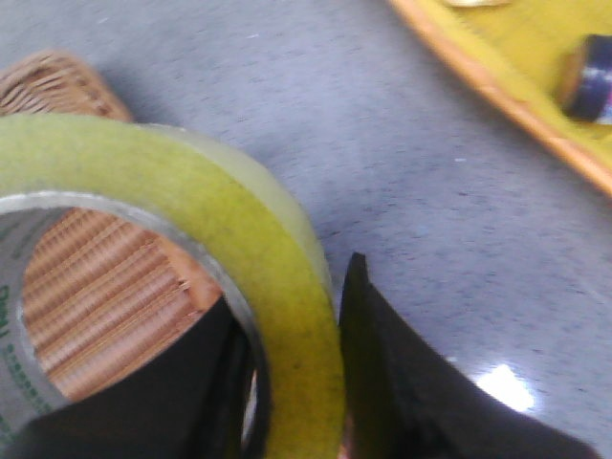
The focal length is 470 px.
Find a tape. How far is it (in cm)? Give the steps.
Pixel: (185, 186)
Endpoints: (32, 115), (342, 378)
Apparent span = √((342 - 32)² + (378 - 115)²) = 407 px
Real span ≈ 7.7 cm
Distance from the camera = focal length · real span / apparent span = 470 · 7.7 / 407 = 8.9 cm
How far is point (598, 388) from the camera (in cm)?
26.2
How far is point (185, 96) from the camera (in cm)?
35.8
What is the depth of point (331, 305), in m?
0.096
